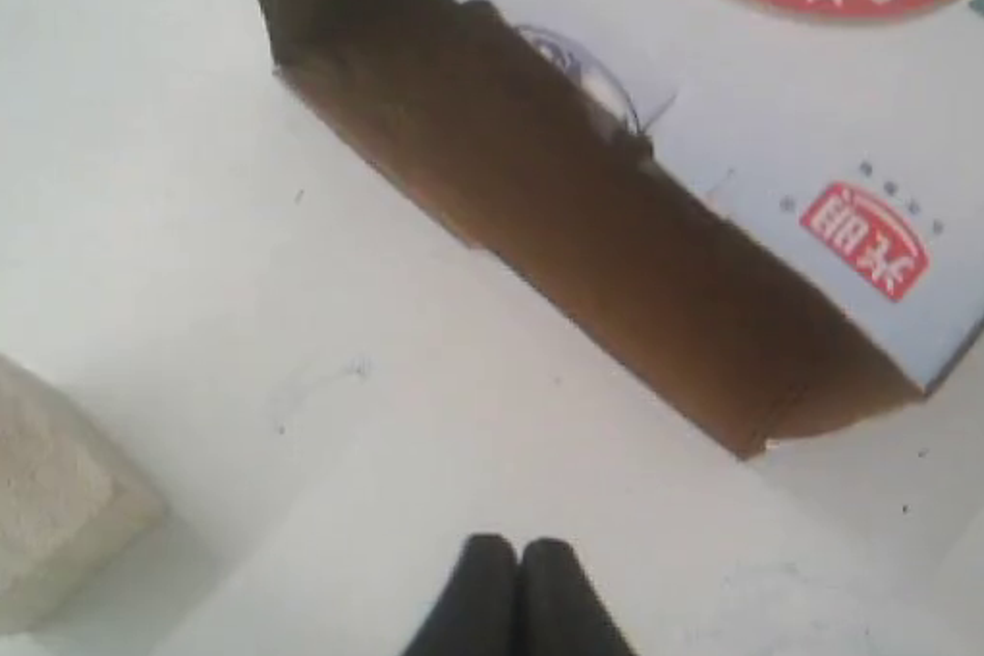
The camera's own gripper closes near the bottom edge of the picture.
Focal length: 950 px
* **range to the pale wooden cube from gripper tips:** 19 cm.
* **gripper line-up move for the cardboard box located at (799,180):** Right by 7 cm, up by 4 cm.
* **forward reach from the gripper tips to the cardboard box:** 13 cm.
